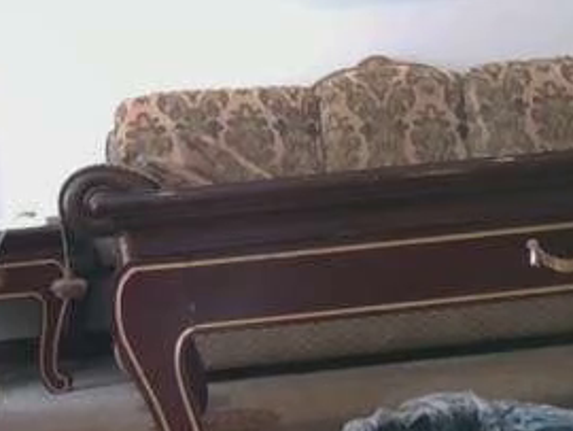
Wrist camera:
what is distance of the table near (489, 228) to the camera 1.24 metres.
what is distance of pixel (22, 177) to the camera 3.22 metres.
what is distance of pixel (346, 160) to the camera 2.99 metres.
what is distance of pixel (421, 209) to the camera 1.22 metres.
